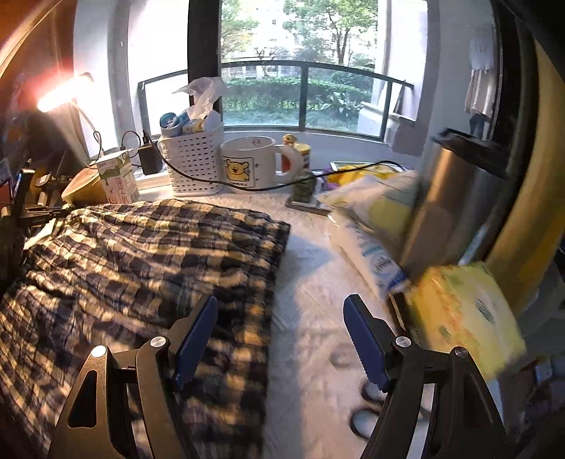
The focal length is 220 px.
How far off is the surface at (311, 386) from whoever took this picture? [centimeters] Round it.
Approx. 14 cm.
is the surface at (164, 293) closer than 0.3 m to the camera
Yes.
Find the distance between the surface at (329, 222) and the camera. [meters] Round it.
Approx. 0.26 m.
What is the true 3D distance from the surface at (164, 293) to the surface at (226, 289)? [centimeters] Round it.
Approx. 6 cm.
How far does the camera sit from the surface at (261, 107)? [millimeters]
Approx. 1594 mm.
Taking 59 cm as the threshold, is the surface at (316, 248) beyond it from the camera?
No.
